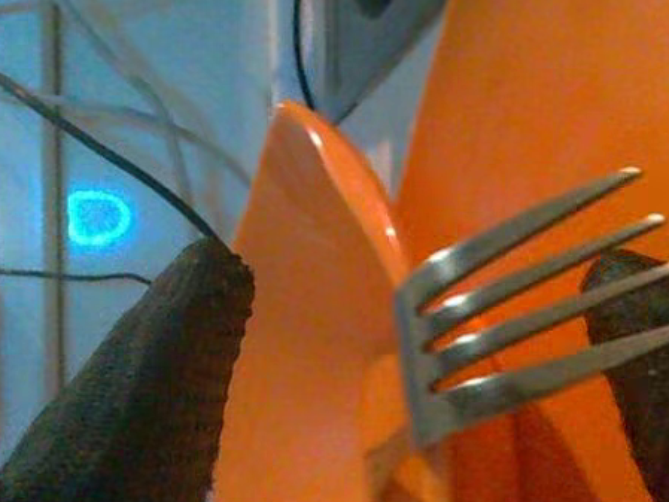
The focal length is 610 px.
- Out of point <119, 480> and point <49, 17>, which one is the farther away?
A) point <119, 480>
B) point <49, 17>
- B
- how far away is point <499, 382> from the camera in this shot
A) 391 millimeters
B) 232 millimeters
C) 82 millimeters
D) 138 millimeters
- C
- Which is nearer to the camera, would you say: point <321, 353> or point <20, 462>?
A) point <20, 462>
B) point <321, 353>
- A
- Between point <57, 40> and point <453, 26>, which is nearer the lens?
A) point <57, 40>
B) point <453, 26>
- B
